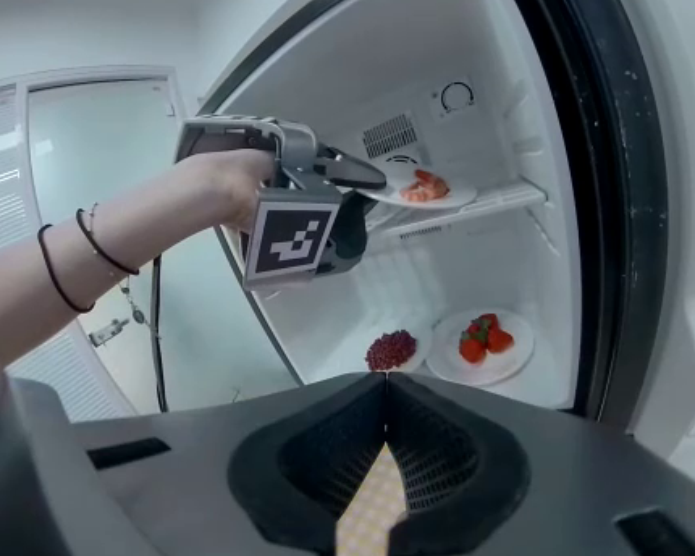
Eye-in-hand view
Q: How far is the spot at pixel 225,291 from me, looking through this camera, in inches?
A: approximately 58.3 inches
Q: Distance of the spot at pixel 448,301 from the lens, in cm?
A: approximately 41.3 centimetres
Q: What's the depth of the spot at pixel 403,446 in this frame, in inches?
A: approximately 3.7 inches
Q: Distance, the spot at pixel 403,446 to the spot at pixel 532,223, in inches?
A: approximately 11.0 inches
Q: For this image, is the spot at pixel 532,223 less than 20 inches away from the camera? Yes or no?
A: yes
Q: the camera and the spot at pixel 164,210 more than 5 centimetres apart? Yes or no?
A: yes
